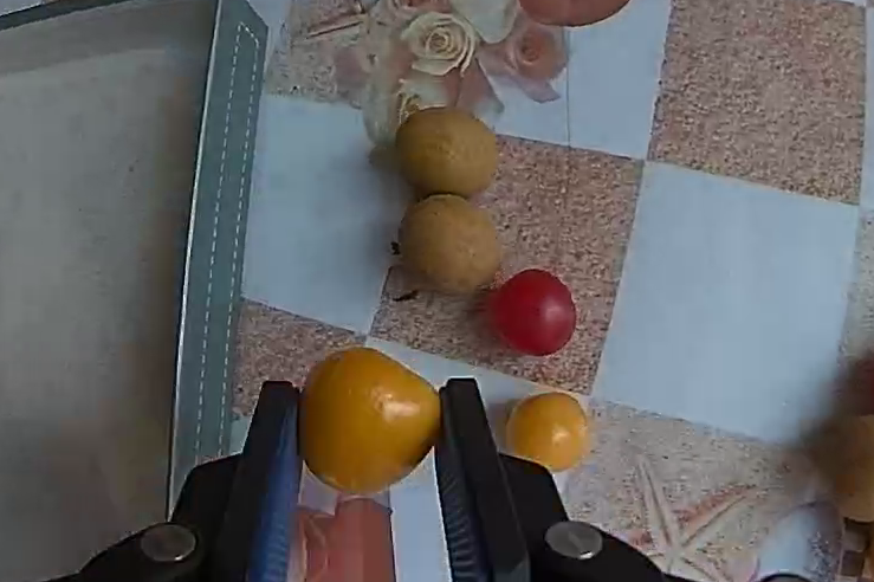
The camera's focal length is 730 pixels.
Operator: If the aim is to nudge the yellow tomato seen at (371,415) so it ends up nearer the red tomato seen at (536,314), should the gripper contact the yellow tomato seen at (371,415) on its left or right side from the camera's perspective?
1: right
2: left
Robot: 2
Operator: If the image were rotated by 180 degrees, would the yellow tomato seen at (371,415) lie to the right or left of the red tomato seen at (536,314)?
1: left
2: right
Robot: 2
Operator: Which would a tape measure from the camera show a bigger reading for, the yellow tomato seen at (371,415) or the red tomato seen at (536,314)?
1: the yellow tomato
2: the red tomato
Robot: 2
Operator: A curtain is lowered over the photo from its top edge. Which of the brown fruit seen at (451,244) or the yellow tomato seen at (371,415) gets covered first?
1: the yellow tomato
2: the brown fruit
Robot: 2
